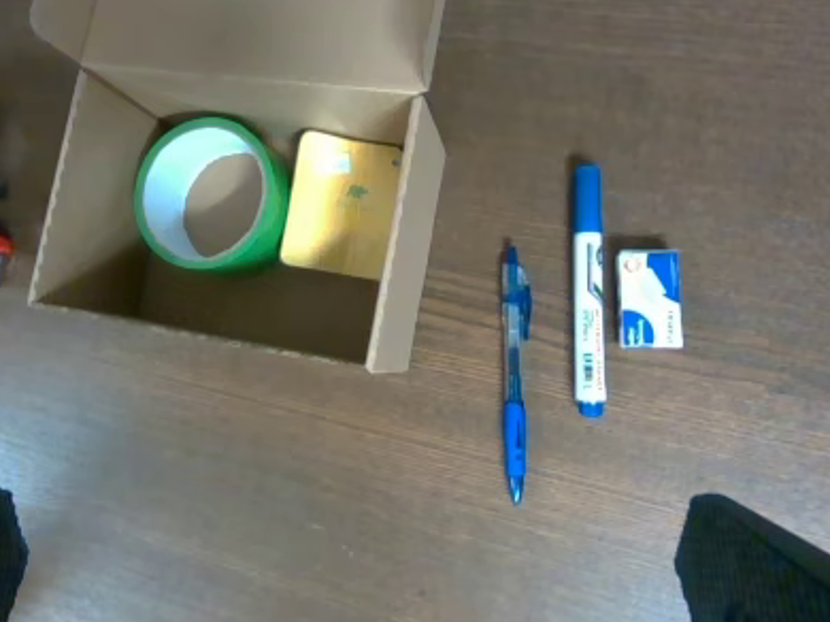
The blue pen near (518, 303) closer than 48 centimetres to the fingertips? (Y/N) Answer: Y
Does the TCP fall short of the tape roll after 21 centimetres along its heading? (Y/N) Answer: Y
To get my fingers lined up with the tape roll, which way and how far do I move sideways in cm? Answer: The side-to-side move that centers the gripper on the tape roll is 9 centimetres left.
